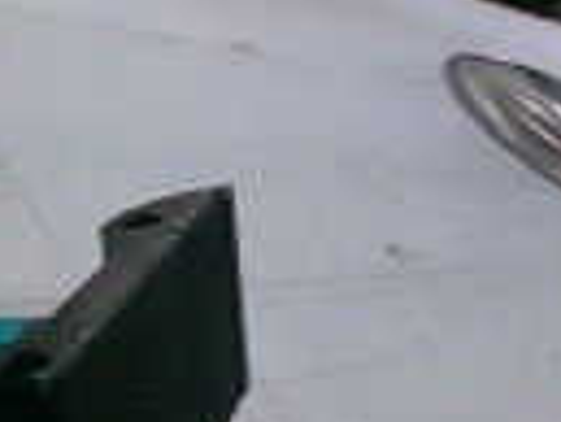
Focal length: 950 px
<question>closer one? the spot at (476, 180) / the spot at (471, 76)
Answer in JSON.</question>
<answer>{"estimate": "spot at (476, 180)"}</answer>
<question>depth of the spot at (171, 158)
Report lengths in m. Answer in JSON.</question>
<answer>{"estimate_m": 0.277}</answer>
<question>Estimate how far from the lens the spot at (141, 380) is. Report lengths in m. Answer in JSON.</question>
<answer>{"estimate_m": 0.080}</answer>
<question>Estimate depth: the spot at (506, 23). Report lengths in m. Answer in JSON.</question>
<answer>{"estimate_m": 0.622}</answer>
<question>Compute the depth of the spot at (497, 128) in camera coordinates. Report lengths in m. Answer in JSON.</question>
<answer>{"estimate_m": 0.419}</answer>
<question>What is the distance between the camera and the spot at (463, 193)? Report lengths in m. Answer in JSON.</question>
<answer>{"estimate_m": 0.350}</answer>
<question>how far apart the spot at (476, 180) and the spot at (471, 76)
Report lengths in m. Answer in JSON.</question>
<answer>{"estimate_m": 0.112}</answer>
